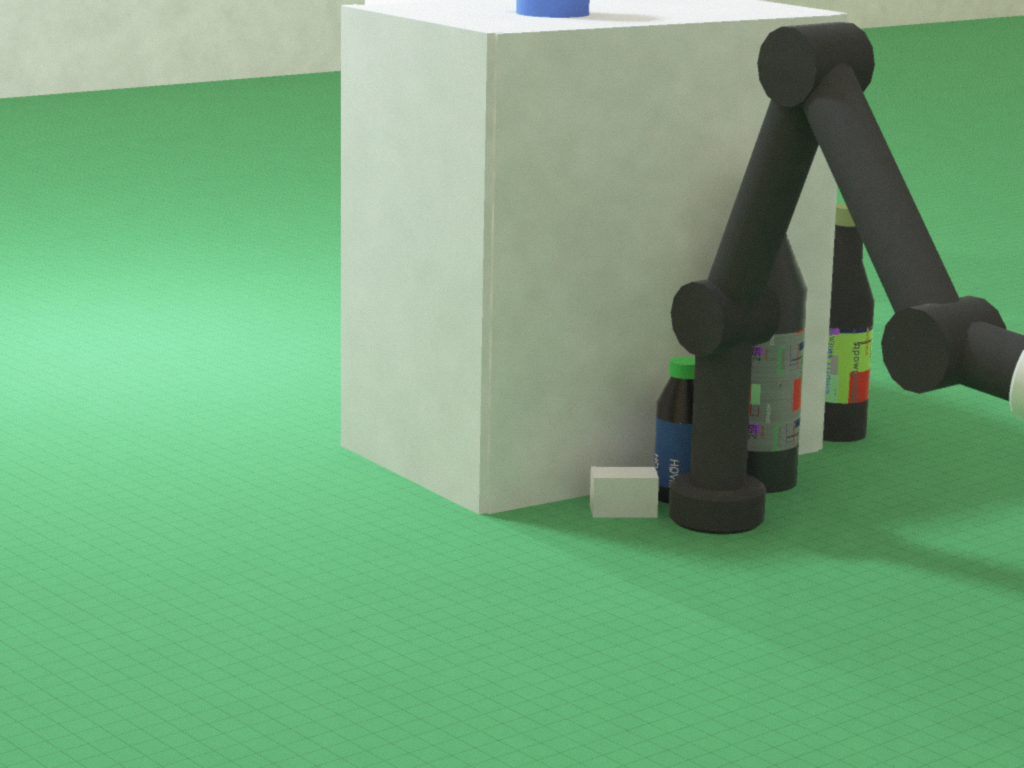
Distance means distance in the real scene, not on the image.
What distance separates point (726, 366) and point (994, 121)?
2.600m

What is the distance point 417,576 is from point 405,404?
278 mm

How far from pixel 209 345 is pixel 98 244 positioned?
59.0 cm

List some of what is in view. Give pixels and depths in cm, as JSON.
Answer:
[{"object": "bottle", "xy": [848, 336], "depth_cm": 223.9}]

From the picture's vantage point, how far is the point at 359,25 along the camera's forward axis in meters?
2.088

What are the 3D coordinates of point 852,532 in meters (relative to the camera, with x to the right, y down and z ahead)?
(0.297, 0.130, 1.998)

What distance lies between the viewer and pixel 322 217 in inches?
131.38

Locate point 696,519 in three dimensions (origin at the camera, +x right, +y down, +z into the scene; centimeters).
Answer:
(16.0, 11.7, 198.4)

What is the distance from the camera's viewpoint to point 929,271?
1720 millimetres

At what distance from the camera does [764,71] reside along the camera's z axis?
1.848m

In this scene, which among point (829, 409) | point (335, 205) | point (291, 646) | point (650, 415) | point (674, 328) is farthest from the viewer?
point (335, 205)

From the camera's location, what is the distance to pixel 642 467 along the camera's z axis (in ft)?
6.719

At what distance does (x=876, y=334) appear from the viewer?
2707 mm

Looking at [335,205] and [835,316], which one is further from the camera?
[335,205]

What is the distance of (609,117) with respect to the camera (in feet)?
6.568

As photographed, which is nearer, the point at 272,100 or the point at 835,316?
the point at 835,316

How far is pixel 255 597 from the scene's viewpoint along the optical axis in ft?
5.947

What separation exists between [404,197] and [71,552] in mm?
438
